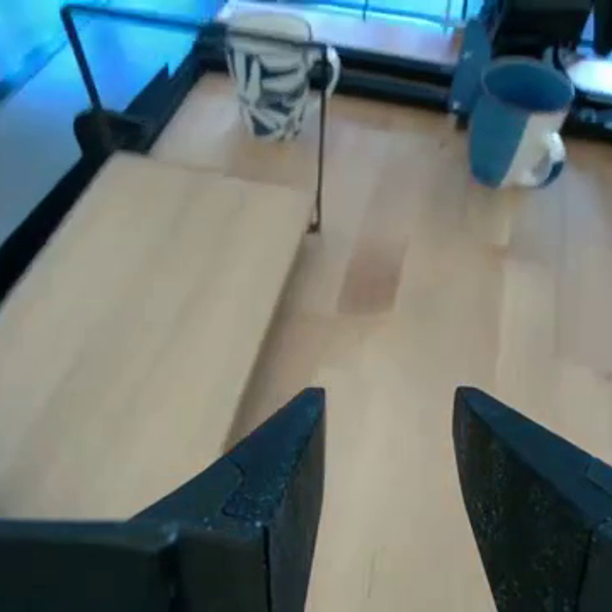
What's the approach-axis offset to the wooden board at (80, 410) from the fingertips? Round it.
22 cm forward.
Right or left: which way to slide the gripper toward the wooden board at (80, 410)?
The answer is left.
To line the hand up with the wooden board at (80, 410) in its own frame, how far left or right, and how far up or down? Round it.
The gripper should go 18 cm left and 13 cm down.
